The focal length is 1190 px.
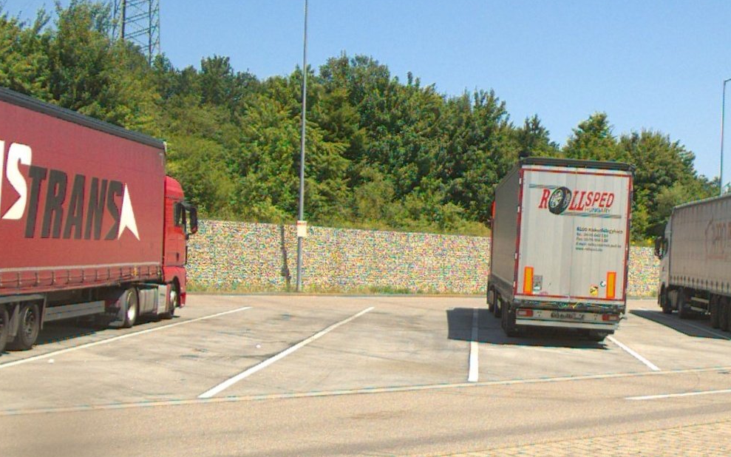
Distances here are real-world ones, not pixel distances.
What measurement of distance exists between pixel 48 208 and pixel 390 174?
3509 cm

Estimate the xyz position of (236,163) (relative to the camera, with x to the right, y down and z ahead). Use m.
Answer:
(-5.57, -2.64, 52.96)

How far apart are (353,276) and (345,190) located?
15.8 ft

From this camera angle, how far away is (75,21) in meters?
48.2

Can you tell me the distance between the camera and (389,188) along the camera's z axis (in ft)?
185

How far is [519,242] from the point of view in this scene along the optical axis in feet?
86.9

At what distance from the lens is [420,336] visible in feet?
90.6

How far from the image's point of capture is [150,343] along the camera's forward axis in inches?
914

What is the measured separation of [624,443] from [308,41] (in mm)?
39840

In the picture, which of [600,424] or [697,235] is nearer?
[600,424]

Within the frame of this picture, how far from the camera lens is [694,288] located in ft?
138

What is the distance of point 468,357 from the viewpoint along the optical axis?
2269cm

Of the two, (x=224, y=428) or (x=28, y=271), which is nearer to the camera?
(x=224, y=428)

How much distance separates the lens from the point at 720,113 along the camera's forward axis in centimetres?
6768

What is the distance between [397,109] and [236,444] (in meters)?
47.8

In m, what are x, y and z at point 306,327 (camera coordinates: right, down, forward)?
(-1.43, 2.31, 29.24)

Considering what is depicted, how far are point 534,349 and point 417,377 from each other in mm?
6987

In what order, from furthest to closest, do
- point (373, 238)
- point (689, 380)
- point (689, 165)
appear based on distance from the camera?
point (689, 165) → point (373, 238) → point (689, 380)

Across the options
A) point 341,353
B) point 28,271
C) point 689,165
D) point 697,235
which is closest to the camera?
point 28,271

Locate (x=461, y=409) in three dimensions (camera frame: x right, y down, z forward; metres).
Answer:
(1.15, 2.07, 14.21)

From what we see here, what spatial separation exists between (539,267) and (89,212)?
956 centimetres

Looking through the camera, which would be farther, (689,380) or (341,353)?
(341,353)

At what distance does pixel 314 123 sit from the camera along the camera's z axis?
55709 mm
